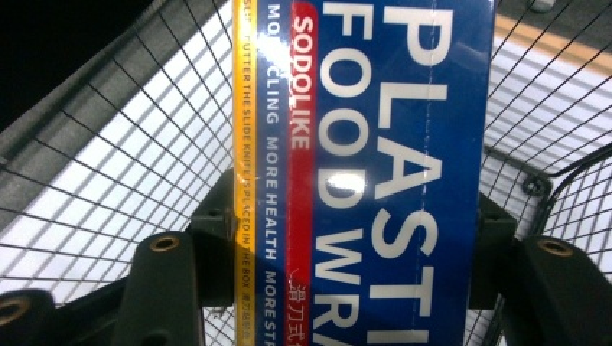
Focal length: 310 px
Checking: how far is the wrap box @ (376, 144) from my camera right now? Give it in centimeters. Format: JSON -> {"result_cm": 5.6}
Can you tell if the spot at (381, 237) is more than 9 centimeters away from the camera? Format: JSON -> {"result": false}
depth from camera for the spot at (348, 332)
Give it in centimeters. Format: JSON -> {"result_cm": 6.2}
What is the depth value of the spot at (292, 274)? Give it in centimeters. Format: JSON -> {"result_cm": 6.0}
